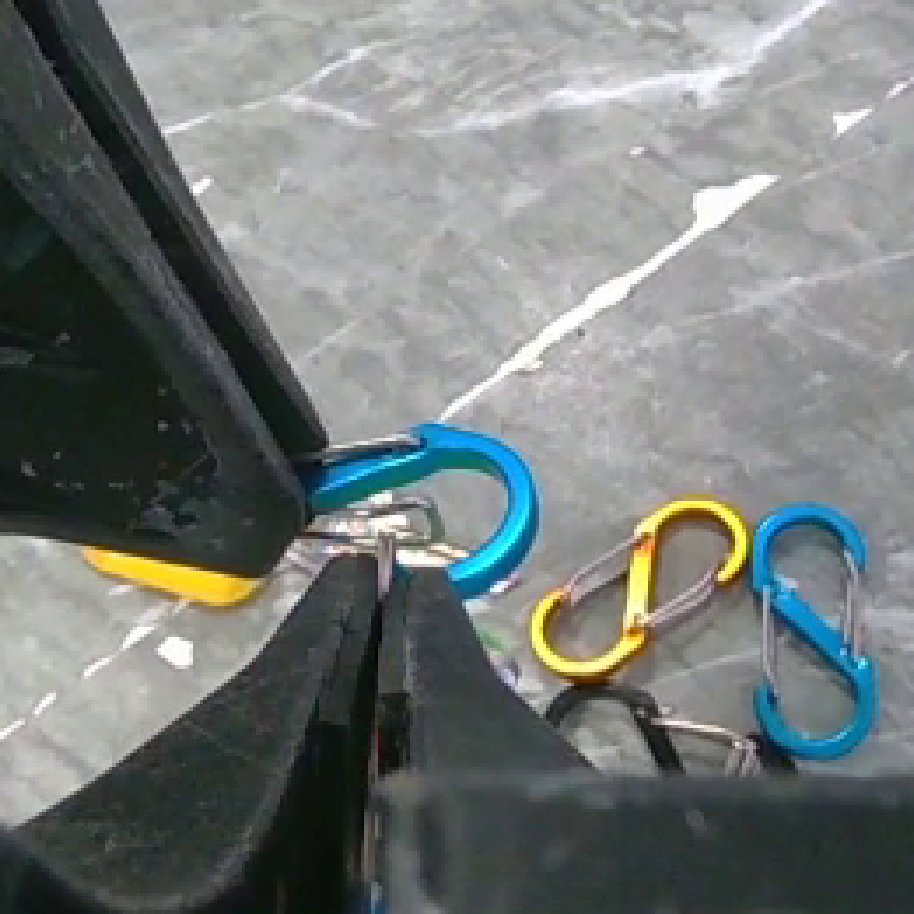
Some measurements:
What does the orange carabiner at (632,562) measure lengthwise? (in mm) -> 50 millimetres
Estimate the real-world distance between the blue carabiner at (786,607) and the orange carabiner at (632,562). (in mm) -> 33 millimetres
